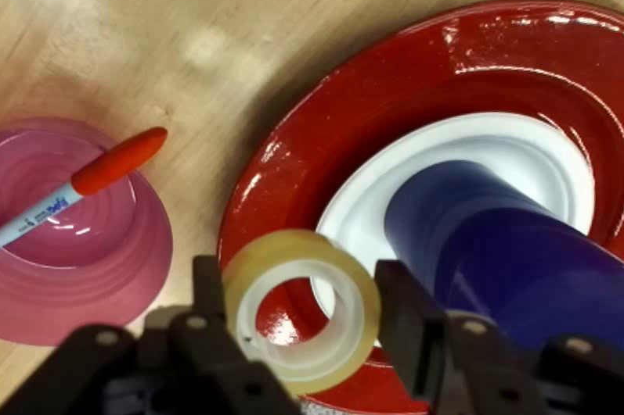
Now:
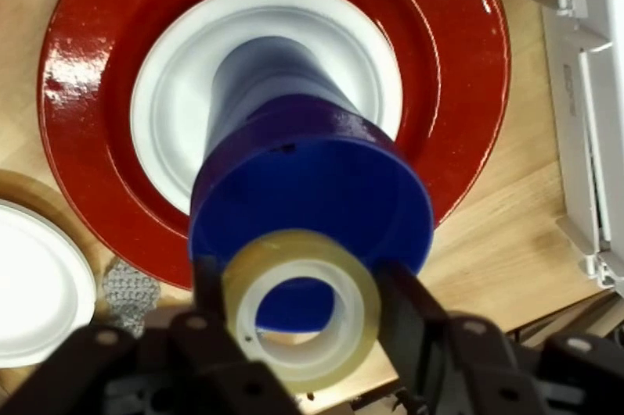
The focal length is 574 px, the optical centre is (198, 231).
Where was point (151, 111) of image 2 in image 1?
hidden
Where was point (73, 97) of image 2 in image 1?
hidden
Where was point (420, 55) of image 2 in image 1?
[607, 142]
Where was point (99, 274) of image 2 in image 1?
out of view
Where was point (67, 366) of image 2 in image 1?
on the gripper
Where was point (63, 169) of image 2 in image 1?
hidden
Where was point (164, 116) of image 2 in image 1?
hidden
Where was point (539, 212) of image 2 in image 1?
out of view
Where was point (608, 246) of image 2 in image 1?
out of view
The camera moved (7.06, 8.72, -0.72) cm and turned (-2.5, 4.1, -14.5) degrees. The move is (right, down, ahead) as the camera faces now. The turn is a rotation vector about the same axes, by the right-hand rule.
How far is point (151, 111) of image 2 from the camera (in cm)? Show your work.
Match in image 1: hidden, so can't triangulate
Estimated depth ≈ 32.0 cm
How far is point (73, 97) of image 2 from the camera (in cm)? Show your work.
Match in image 1: hidden, so can't triangulate
Estimated depth ≈ 31.4 cm
